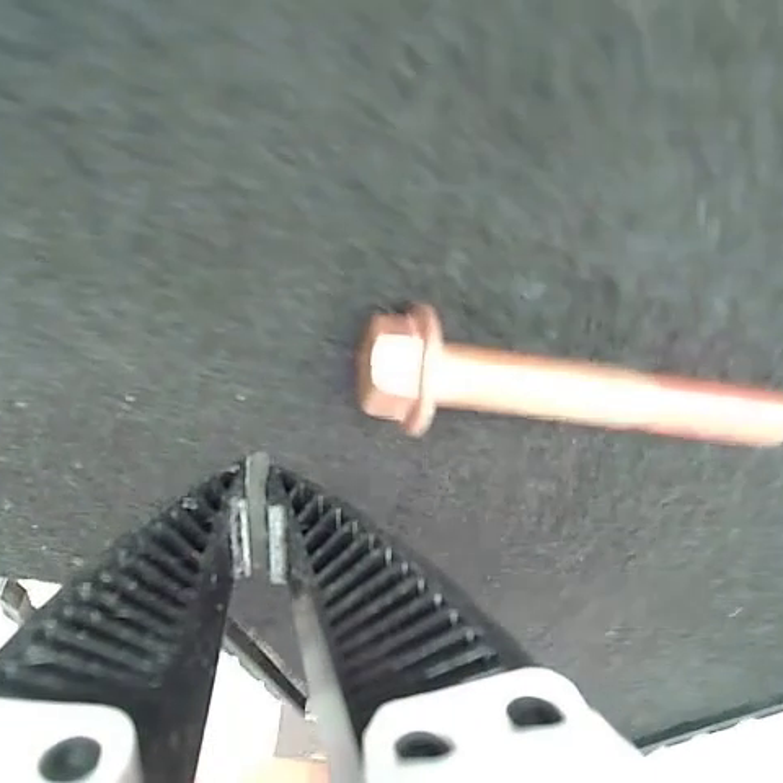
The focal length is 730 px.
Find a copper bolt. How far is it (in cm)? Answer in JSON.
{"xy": [573, 382], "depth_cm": 13.1}
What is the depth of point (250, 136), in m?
0.12
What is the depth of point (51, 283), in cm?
13.4
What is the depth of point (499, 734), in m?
0.07
